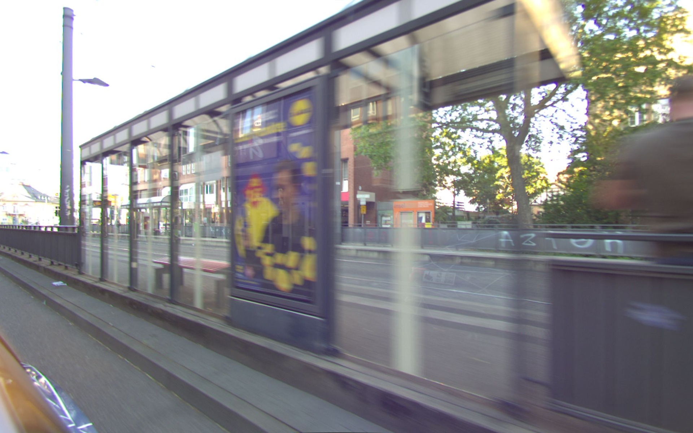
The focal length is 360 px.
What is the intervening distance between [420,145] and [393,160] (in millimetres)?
196

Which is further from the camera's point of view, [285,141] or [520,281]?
[520,281]

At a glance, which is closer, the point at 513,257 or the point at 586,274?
the point at 586,274

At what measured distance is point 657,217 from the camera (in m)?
1.66

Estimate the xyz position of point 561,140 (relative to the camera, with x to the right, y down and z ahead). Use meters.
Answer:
(11.91, -3.96, 19.49)

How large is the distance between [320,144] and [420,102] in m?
0.84

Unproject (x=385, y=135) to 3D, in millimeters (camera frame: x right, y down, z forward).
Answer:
(308, -538, 2494)

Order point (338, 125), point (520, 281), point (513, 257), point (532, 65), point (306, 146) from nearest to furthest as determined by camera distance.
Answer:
point (532, 65)
point (338, 125)
point (306, 146)
point (520, 281)
point (513, 257)

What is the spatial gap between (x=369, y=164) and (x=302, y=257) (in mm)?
11926

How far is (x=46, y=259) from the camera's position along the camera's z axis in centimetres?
914

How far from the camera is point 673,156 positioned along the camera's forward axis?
1487 millimetres

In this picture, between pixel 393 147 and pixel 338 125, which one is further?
pixel 338 125

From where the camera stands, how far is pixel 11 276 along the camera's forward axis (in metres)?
8.78

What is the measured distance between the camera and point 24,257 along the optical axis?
431 inches

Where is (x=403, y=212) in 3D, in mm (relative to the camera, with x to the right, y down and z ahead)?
(415, -16, 2389)

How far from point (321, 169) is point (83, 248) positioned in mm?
6843

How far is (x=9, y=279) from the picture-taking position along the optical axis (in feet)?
29.1

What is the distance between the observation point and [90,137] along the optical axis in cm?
650

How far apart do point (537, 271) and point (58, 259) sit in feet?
38.6

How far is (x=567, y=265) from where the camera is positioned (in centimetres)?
906

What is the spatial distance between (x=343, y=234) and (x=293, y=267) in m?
8.01

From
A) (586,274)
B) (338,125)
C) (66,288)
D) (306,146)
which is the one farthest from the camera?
(586,274)

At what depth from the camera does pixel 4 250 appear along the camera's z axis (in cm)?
1396
